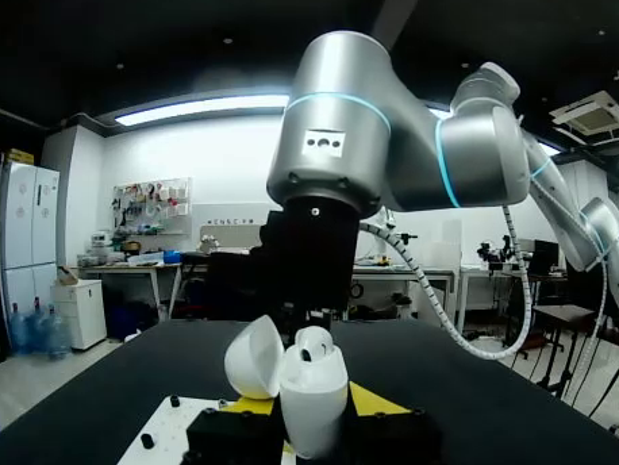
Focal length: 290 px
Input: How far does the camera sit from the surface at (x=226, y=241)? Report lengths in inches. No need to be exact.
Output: 118
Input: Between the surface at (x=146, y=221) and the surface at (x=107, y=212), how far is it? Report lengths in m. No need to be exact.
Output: 0.71
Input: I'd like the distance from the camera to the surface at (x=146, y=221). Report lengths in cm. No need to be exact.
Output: 303
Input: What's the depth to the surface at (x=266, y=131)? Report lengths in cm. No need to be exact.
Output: 321
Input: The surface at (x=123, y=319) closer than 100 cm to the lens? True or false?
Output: False
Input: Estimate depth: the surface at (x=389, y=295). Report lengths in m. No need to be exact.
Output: 3.06
